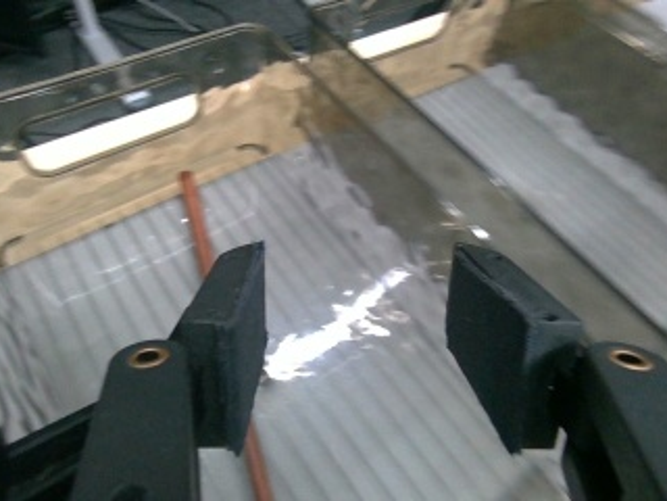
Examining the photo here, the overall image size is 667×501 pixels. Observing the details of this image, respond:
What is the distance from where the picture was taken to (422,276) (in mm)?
198

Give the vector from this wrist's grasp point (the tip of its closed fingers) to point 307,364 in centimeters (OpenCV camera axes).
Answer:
(-1.8, 4.3, 8.8)

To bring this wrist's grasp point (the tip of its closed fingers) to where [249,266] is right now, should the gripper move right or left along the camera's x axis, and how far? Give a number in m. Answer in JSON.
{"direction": "left", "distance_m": 0.023}

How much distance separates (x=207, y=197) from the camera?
245 millimetres

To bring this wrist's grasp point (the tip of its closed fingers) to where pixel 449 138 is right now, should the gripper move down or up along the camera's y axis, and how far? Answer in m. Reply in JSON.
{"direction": "up", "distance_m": 0.053}

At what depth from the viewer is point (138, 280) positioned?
21.3cm

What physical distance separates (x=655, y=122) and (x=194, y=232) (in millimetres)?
265

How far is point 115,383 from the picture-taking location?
6.2cm

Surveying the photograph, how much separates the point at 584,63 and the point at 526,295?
0.864 feet

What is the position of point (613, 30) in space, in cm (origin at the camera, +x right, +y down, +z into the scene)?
(16.2, -12.7, 26.4)

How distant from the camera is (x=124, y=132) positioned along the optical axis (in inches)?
8.51

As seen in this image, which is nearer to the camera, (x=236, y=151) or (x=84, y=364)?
(x=84, y=364)

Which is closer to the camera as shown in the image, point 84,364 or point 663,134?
point 84,364

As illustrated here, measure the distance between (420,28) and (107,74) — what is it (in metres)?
0.200

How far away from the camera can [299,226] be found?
0.242 m

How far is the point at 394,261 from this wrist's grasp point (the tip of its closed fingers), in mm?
99

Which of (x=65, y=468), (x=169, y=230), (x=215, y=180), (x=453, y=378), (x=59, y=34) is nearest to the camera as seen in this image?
(x=65, y=468)

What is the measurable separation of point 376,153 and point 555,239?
0.075 meters

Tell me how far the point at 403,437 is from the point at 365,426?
1.6 centimetres

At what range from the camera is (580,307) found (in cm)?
16.6

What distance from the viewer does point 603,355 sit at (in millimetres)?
67

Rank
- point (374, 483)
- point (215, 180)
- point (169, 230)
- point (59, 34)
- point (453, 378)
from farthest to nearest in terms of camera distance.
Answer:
point (59, 34), point (215, 180), point (169, 230), point (453, 378), point (374, 483)

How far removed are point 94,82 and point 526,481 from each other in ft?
0.800

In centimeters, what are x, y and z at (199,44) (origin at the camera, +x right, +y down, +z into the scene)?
(-6.2, -9.4, 20.4)

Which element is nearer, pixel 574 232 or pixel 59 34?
pixel 574 232

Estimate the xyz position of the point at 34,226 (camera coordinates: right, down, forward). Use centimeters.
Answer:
(-14.7, -1.2, 21.6)

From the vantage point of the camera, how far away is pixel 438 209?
0.171 meters
